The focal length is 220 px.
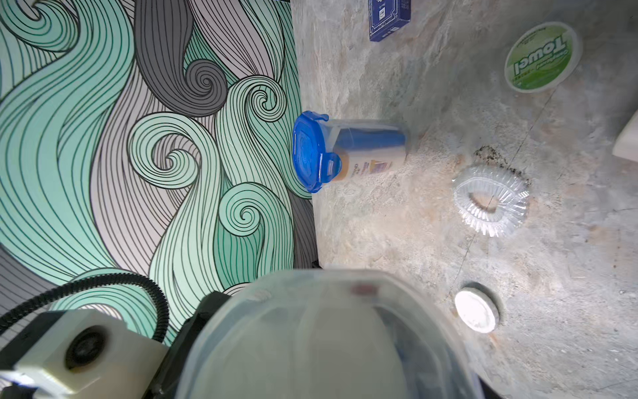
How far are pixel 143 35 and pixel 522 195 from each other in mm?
731

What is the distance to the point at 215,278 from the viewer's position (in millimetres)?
614

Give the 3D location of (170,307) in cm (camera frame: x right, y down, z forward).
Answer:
(-39.1, 26.0, 56.7)

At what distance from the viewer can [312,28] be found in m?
0.514

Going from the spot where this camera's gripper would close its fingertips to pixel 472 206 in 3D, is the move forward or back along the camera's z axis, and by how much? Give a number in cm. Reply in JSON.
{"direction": "forward", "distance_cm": 15.4}

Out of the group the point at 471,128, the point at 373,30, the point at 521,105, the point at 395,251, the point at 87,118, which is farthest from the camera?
the point at 87,118

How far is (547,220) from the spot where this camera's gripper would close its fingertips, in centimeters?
22.0

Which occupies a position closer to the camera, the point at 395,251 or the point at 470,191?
the point at 470,191

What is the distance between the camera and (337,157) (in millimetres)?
254

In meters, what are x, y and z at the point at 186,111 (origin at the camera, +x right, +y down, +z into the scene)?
(-0.339, -0.196, 0.547)

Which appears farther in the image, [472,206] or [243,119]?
[243,119]

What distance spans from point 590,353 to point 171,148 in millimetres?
725

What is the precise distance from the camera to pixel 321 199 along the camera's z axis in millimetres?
594

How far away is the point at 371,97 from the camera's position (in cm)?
36.9

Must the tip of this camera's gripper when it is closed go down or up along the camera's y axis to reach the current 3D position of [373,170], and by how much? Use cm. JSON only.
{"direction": "up", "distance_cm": 8.4}

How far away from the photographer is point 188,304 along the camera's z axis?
1.929 ft

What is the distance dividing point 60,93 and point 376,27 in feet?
2.002

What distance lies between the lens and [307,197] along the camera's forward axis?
71.7cm

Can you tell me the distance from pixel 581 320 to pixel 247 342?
0.874 ft

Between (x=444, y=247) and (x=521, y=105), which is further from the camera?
(x=444, y=247)

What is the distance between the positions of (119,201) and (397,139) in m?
0.600

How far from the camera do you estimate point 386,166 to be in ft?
1.011

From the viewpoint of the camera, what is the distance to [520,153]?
0.677 ft

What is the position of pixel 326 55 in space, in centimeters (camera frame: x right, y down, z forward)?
(0.4, -28.0, 47.4)

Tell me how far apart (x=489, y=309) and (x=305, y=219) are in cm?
53.9

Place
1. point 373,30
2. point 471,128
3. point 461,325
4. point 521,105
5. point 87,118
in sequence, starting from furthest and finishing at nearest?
point 87,118 → point 373,30 → point 461,325 → point 471,128 → point 521,105

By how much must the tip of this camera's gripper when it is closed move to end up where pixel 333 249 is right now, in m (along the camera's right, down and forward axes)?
(0.023, 0.074, 0.480)
